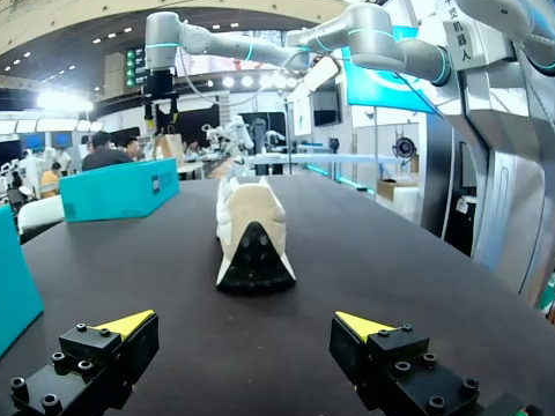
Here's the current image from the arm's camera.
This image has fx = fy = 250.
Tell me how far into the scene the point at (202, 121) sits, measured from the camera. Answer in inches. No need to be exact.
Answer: 255 in.
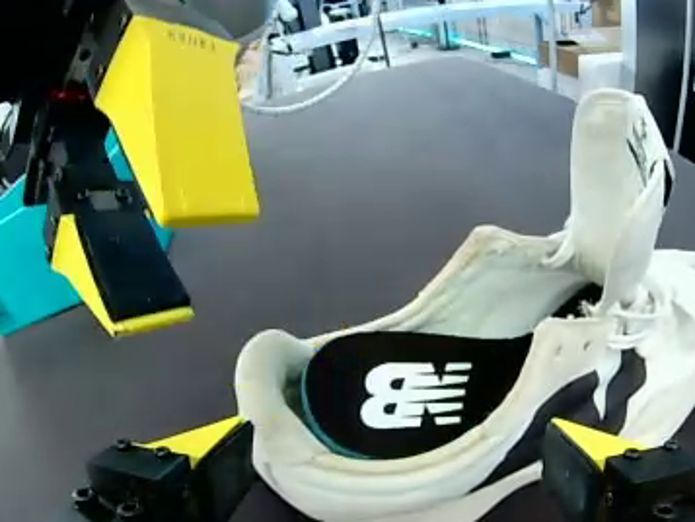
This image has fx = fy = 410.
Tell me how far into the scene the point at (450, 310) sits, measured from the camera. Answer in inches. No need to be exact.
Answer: 7 in.
